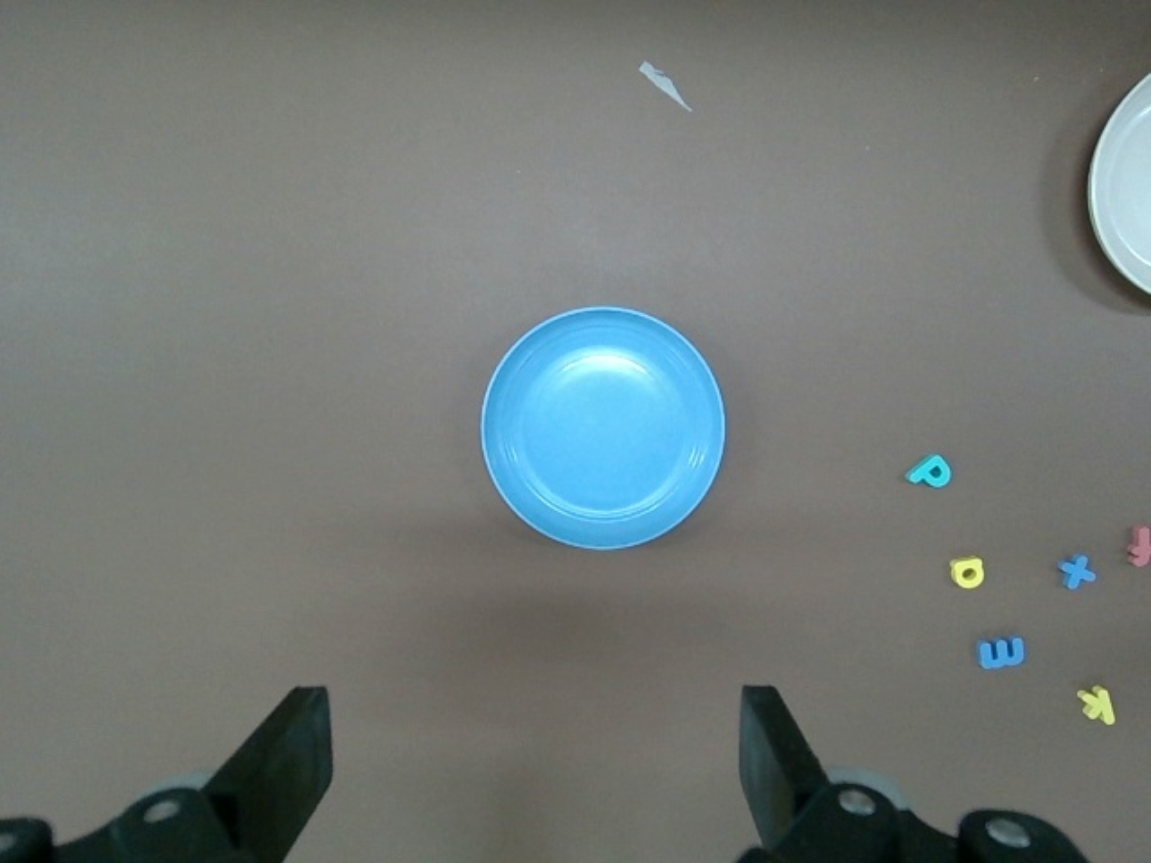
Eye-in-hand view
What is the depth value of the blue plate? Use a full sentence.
From where the picture was taken, the blue plate is about 0.583 m away.
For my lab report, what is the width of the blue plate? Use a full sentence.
The breadth of the blue plate is about 0.198 m.
